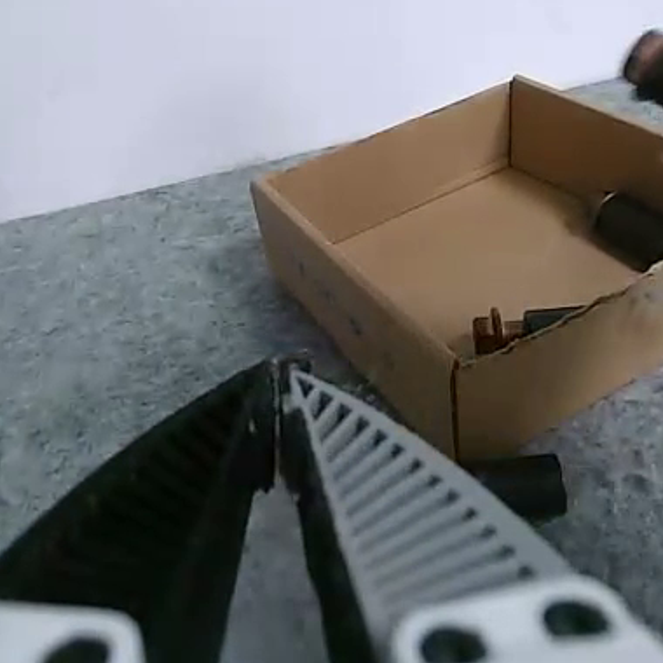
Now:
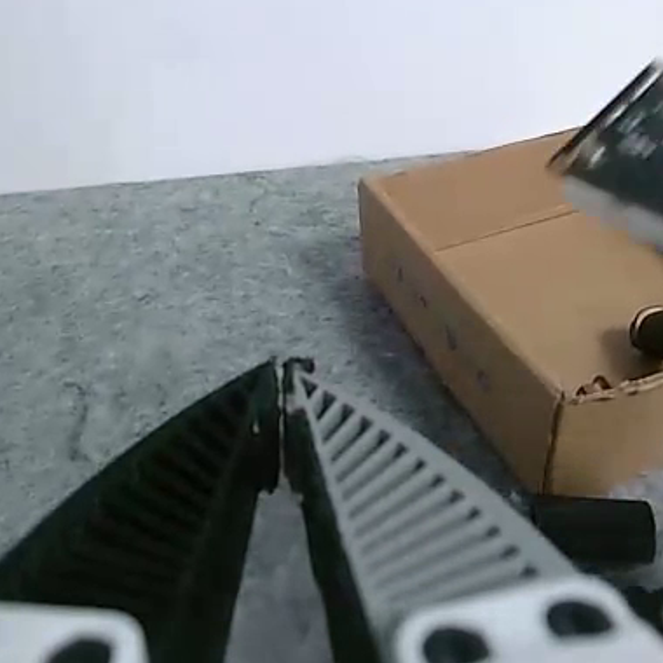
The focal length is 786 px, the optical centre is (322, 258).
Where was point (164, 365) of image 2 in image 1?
[79, 396]
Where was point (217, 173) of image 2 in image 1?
[119, 195]
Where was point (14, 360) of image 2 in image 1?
out of view
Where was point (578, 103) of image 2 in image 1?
[463, 77]
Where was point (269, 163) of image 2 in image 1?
[170, 177]
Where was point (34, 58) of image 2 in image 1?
out of view
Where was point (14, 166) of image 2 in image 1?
out of view
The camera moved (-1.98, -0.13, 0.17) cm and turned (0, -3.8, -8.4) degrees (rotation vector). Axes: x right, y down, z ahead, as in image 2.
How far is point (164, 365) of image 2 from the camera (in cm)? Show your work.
Match in image 1: (79, 396)
Lens distortion: small
Corrected for the turn = (79, 396) rotated by (0, 3.8, 8.4) degrees = (118, 361)
Disparity in x = 118 - 164 = -46 px
Pixels from centre = 118 - 322 = -204 px
Depth = (focal length * move right - pixels from centre * move ahead) / disparity = (786 * (-1.98) - (-204) * 0.17) / (-46) = (-1556.28 - (-34.68)) / (-46) = -1521.6 / (-46) = 33.1 cm
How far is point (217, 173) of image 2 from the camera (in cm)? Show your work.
Match in image 1: (119, 195)
Lens distortion: small
Corrected for the turn = (119, 195) rotated by (0, 3.8, 8.4) degrees = (185, 171)
Disparity in x = 185 - 217 = -32 px
Pixels from centre = 185 - 322 = -137 px
Depth = (focal length * move right - pixels from centre * move ahead) / disparity = (786 * (-1.98) - (-137) * 0.17) / (-32) = (-1556.28 - (-23.29)) / (-32) = -1532.99 / (-32) = 47.9 cm
